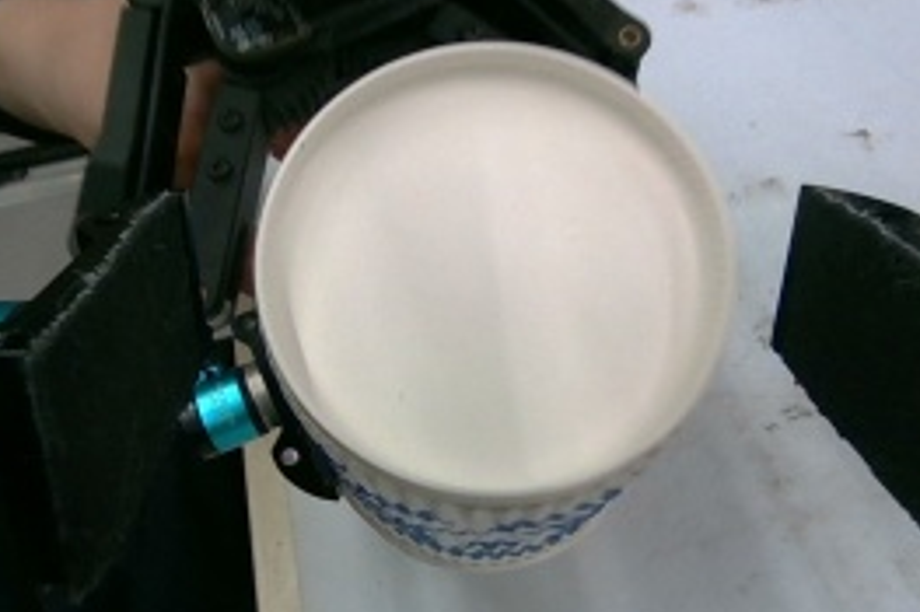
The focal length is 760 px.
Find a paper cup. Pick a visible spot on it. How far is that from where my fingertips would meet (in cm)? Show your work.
Where the fingertips would meet: at (490, 316), depth ≈ 11.2 cm
Paper cup: at (494, 246), depth ≈ 9.2 cm
Ahead = object depth − fingertip depth = 9.2 − 11.2 = -2.0 cm
Right of the fingertips ≈ -0.1 cm
Down from the fingertips ≈ -1.0 cm
Distance = √(ahead² + right² + down²) = √((-2.0)² + (-0.1)² + (-1.0)²) = 2.2 cm
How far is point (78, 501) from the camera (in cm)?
7.3
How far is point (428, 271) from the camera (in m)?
0.09
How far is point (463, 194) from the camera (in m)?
0.09
